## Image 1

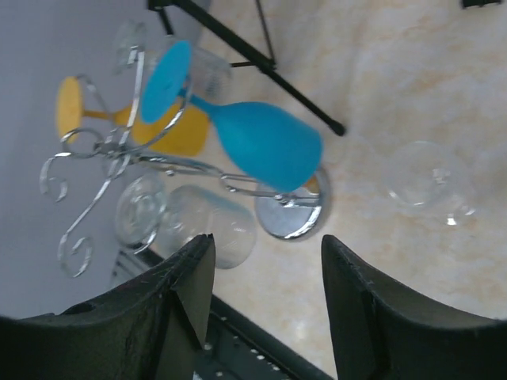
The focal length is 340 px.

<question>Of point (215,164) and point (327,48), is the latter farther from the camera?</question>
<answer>Nope.</answer>
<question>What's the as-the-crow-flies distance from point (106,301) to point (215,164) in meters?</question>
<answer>0.66 m.</answer>
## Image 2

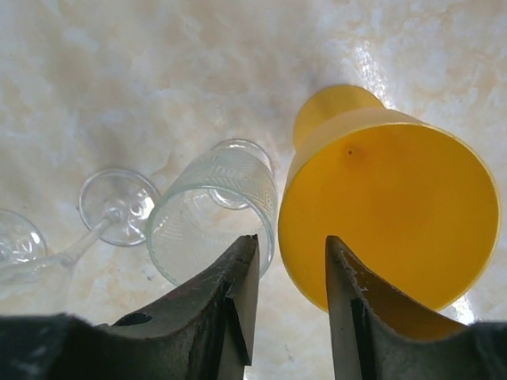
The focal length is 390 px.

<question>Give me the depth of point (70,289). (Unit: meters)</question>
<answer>0.37 m.</answer>
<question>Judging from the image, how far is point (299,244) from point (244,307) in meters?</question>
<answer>0.05 m.</answer>
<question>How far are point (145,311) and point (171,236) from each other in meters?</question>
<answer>0.14 m.</answer>
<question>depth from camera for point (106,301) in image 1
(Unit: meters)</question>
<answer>0.08 m.</answer>
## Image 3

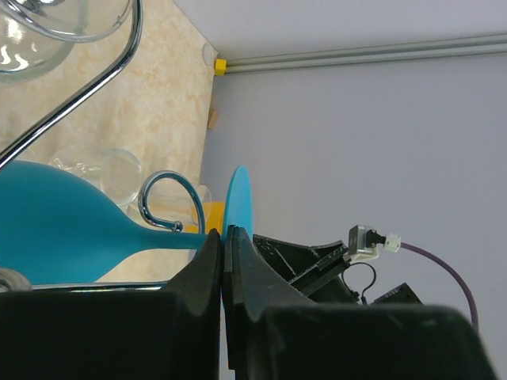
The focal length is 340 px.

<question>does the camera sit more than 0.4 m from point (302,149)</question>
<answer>Yep.</answer>
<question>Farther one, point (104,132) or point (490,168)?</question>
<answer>Point (490,168).</answer>
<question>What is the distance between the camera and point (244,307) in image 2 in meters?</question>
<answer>0.11 m.</answer>
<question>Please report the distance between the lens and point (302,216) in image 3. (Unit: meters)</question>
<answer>0.81 m.</answer>
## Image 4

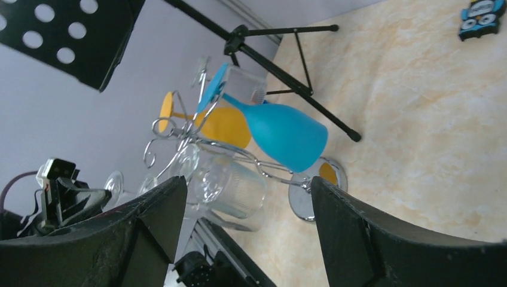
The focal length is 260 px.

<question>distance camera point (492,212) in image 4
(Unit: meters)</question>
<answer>0.33 m.</answer>
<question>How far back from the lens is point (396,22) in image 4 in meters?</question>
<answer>0.56 m.</answer>
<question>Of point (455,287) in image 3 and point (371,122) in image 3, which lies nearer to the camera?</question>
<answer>Point (455,287) in image 3.</answer>
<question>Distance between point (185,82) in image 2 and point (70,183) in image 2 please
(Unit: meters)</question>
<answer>0.13 m.</answer>
